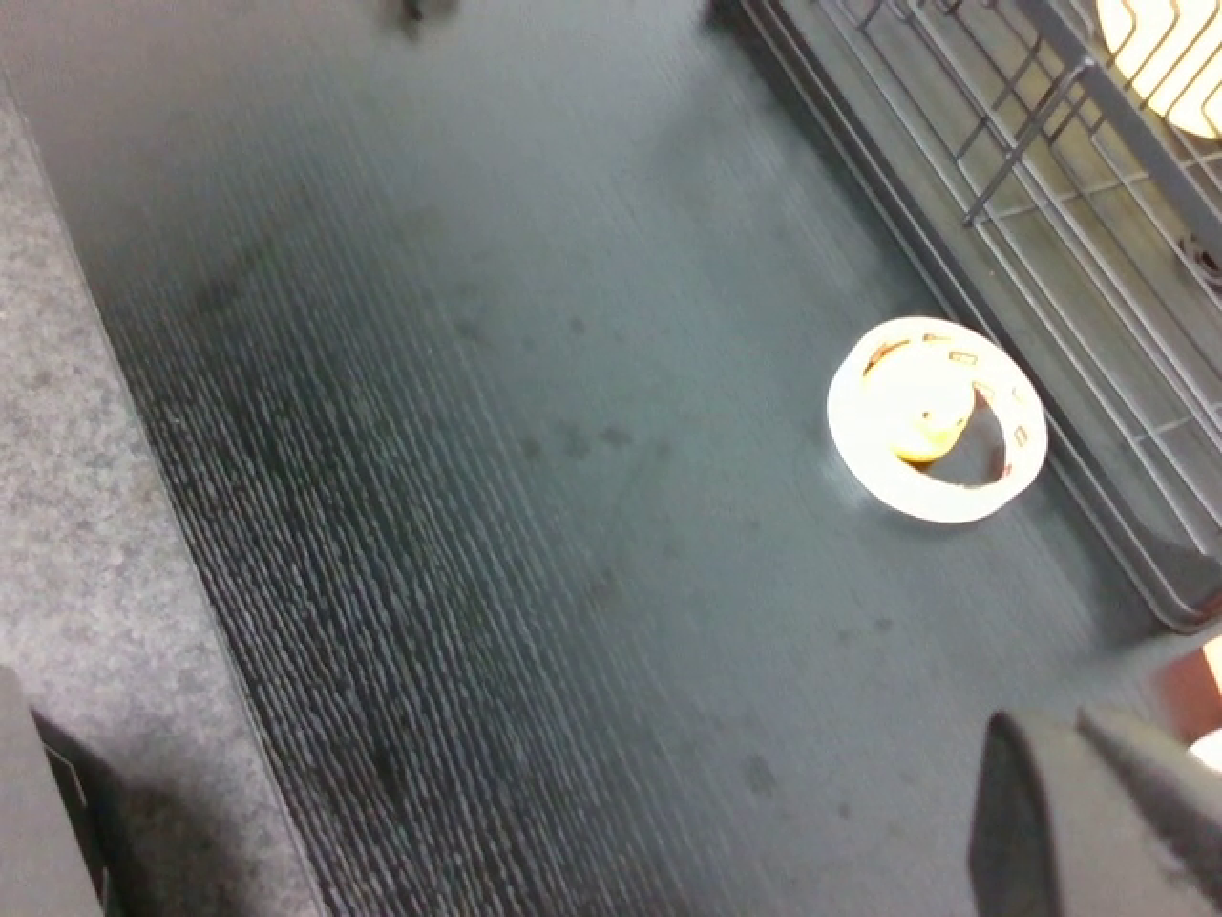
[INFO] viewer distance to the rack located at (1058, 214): 575 mm
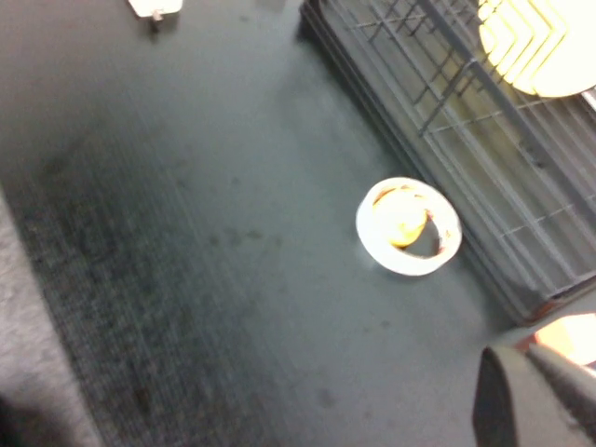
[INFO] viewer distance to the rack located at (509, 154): 604 mm
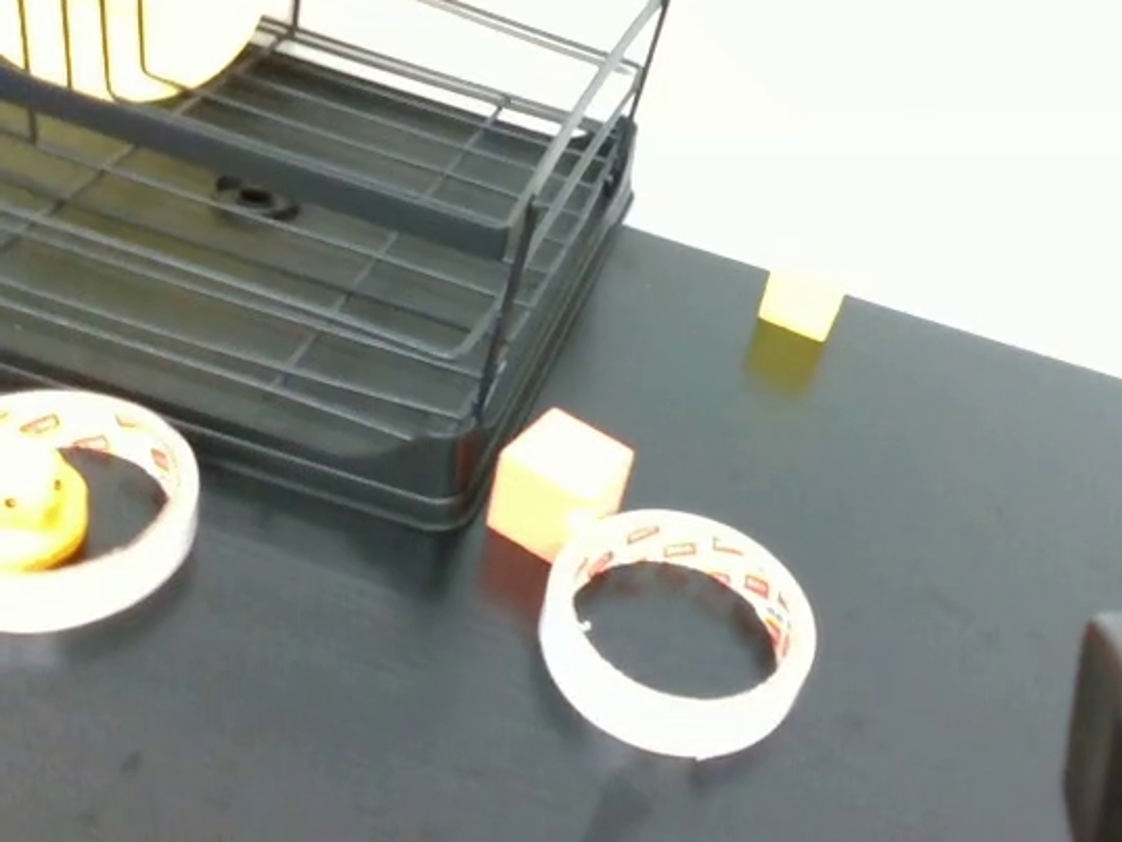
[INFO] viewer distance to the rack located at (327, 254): 570 mm
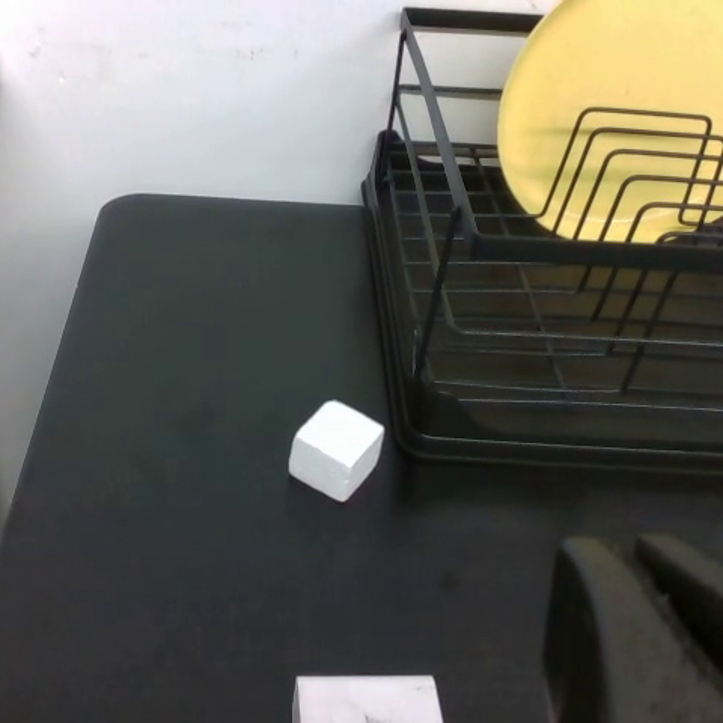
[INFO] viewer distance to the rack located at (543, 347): 553 mm
